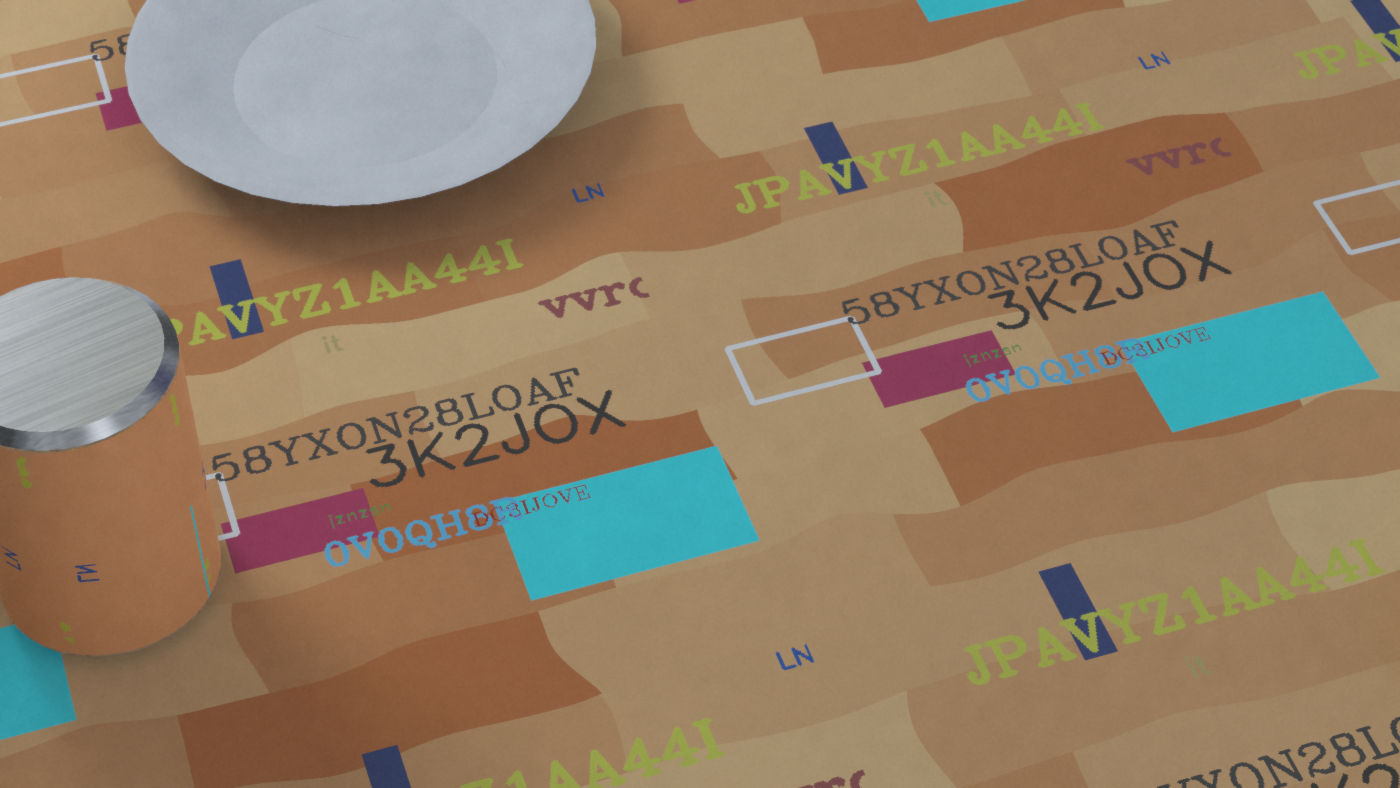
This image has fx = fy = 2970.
Which is the more distant of the plate @ [355, 90] and the can @ [99, 471]?
=> The plate.
Give me the range from the camera to the point at [259, 59].
=> ~117.6 cm.
Could you estimate how far the point at [417, 249] is from the camera?
=> ~110.8 cm.
